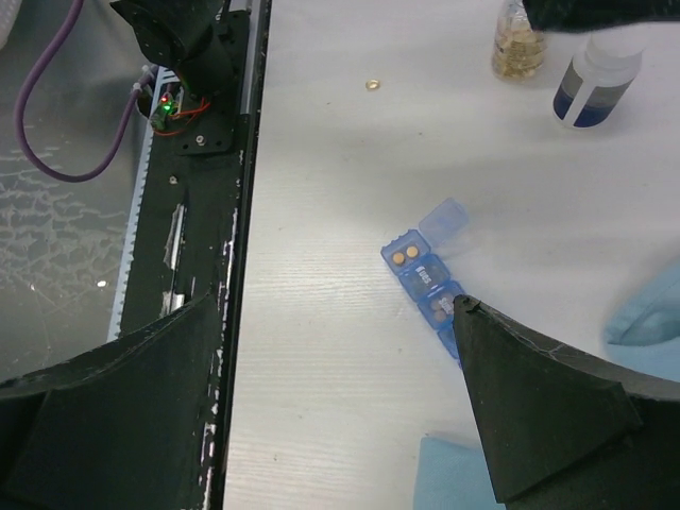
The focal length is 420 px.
Prompt: If we only count the gripper's forward direction, how far is the white bottle near 600,73 from the fingertips? I need it in inches. Just the number.
Response: 9.1

Prompt: Checking alignment with the white bottle near 600,73: does the arm go left or right?
Response: right

